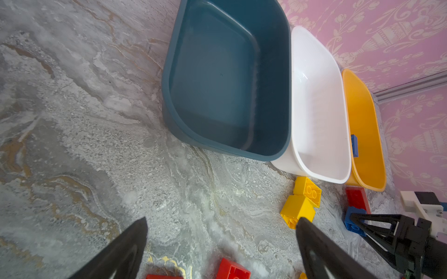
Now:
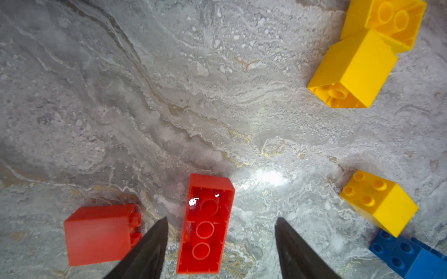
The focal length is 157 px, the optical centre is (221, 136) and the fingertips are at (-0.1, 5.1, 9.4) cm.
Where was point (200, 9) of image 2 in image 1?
[243, 166]
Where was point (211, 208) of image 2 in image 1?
out of view
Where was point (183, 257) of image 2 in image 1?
out of view
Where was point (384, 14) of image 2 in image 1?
[308, 190]
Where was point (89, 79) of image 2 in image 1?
[188, 185]
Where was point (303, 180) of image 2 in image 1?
[275, 275]
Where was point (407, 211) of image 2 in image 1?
out of view
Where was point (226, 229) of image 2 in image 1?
out of view
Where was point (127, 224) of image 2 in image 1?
out of view
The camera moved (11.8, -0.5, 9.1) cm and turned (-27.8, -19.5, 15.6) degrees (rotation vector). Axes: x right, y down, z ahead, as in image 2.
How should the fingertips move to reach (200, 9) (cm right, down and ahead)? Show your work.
Match in image 1: (243, 166)
Lens distortion: small
Corrected for the turn = (243, 166) rotated by (27.8, 19.5, -15.6) degrees = (303, 70)
Disparity in x = 303 - 200 = 103 px
Pixels from centre = 303 - 221 = 82 px
Depth = (focal length × move right - pixels from centre × move ahead) / disparity = (157 × 11.8 - 82 × 9.1) / 103 = (1852.6 - 746.2) / 103 = 1106.4 / 103 = 10.7 cm
Right of the camera ≈ -1.4 cm
Down from the camera ≈ -8.1 cm
From the fingertips = (right, down, depth) - fingertips = (-1.4, -8.1, 10.7) - (-0.1, 5.1, 9.4) = (-1.3, -13.2, 1.3) cm
Would the fingertips close on that exact spot? no
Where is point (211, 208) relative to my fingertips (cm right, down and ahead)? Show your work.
Match in image 1: out of view, so can't triangulate
Depth by eye ≈ 11.2 cm
Right of the camera ≈ -0.8 cm
Down from the camera ≈ 4.8 cm
From the fingertips = (right, down, depth) - fingertips = (-0.8, 4.8, 11.2) - (-0.1, 5.1, 9.4) = (-0.7, -0.3, 1.8) cm
Would the fingertips close on that exact spot? no
